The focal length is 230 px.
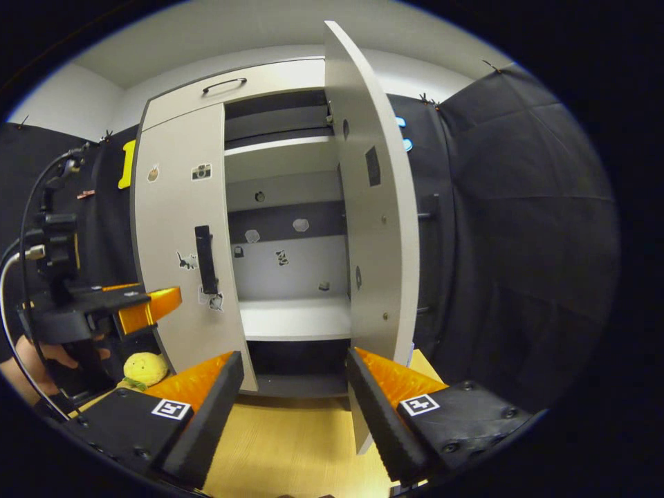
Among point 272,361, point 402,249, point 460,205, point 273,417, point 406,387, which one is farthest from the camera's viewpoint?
point 460,205

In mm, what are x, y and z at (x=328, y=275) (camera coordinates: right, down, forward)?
(-8, 93, 684)

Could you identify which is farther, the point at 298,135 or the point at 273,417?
the point at 298,135

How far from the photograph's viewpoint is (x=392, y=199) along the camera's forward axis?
164 mm

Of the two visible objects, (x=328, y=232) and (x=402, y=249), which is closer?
(x=402, y=249)

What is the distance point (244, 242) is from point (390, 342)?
0.596 m

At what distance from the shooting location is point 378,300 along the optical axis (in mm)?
226

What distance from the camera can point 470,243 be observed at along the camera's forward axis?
780 millimetres

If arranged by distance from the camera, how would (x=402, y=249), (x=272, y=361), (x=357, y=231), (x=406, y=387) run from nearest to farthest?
(x=406, y=387)
(x=402, y=249)
(x=357, y=231)
(x=272, y=361)

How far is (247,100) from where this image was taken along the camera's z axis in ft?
1.175

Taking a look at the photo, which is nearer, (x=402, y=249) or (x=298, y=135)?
(x=402, y=249)

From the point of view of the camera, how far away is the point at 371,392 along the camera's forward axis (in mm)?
86

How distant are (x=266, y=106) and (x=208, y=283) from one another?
456 millimetres

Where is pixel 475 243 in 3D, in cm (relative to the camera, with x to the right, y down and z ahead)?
(58.7, -3.0, 76.1)

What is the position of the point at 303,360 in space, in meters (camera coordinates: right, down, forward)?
(-0.075, 0.393, 0.606)

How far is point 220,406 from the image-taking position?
0.073 metres

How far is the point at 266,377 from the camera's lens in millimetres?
513

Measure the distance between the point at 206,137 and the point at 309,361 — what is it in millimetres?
715

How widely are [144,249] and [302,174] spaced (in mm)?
503

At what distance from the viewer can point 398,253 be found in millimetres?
165

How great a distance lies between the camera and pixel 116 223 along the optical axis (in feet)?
2.122

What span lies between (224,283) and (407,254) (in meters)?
0.316

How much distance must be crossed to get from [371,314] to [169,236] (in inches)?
15.13
